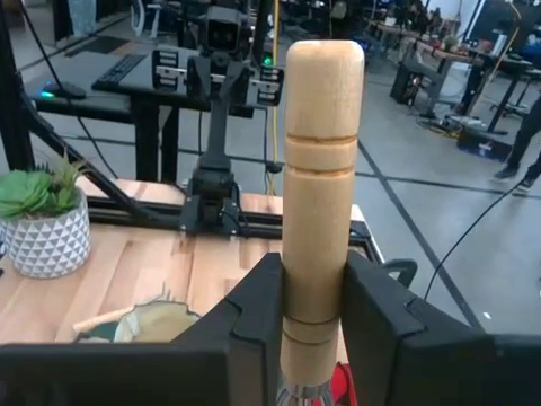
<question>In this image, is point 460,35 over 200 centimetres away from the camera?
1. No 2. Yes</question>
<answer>2. Yes</answer>
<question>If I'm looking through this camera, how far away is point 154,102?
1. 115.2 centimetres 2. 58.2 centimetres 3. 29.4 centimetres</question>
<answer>1. 115.2 centimetres</answer>
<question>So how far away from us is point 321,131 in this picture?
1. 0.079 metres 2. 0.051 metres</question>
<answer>1. 0.079 metres</answer>
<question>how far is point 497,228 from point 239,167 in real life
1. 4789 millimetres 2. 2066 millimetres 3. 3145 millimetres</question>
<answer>2. 2066 millimetres</answer>
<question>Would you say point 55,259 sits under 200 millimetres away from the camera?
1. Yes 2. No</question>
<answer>2. No</answer>
